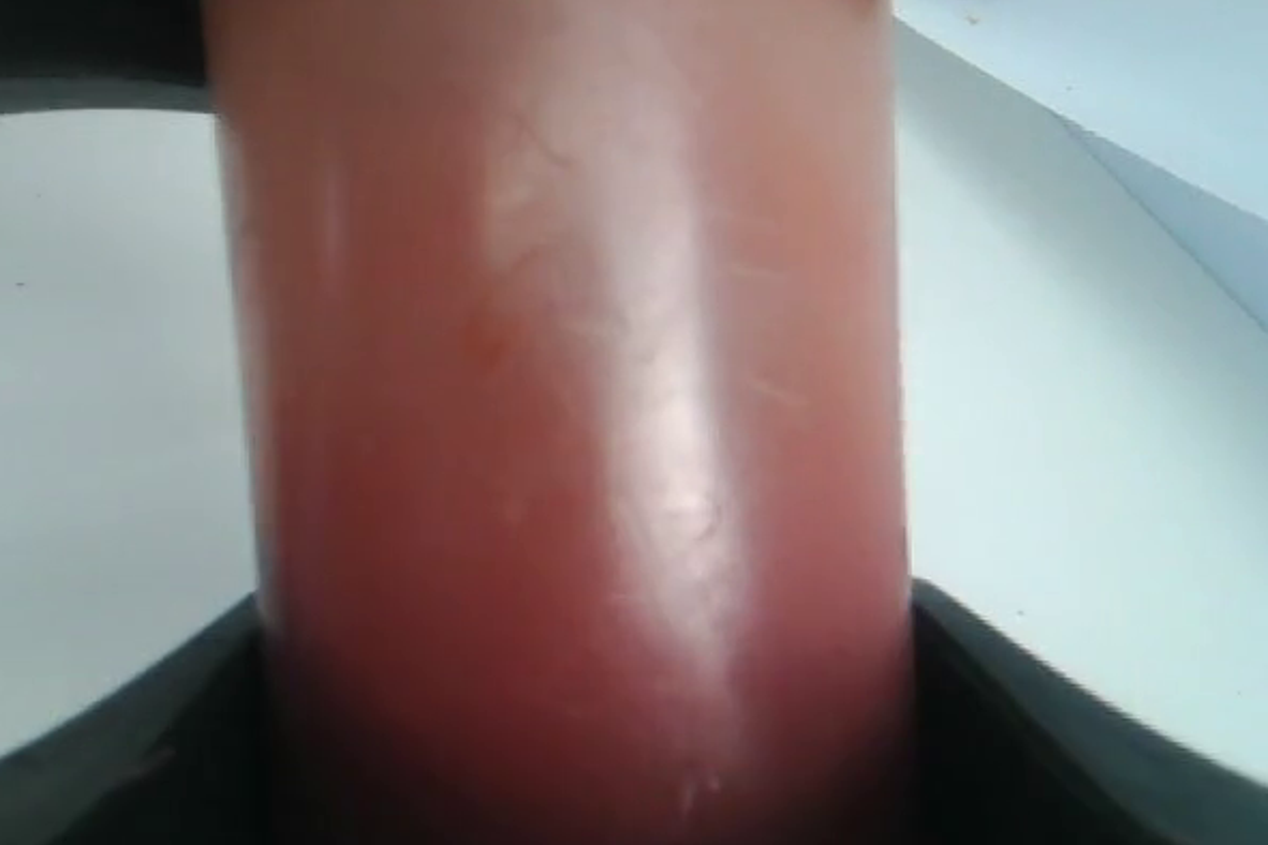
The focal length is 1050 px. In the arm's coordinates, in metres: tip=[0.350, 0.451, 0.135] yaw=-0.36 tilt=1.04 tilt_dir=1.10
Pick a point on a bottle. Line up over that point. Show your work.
Bottle: at (565, 245)
Spot straight below the gripper: (593, 711)
Gap right in the image ≈ -0.015 m
Gap up in the image ≈ 0.016 m
Image right, in the arm's axes = (cos(yaw), sin(yaw)) = (cos(-0.36), sin(-0.36)) = (0.936, -0.352)
Image up, in the arm's axes = (-sin(yaw), cos(yaw)) = (0.352, 0.936)
Move = gap right × image right + gap up × image up = -0.015 × (0.936, -0.352) + 0.016 × (0.352, 0.936) = (-0.008, 0.020) m
New position = tip + move = (0.350, 0.451) + (-0.008, 0.020) = (0.342, 0.471) m
Distance to move = √((-0.008)² + 0.020²) = 0.022 m
Already lined up (within 0.02 m)? 0.022 ≥ 0.02, so no
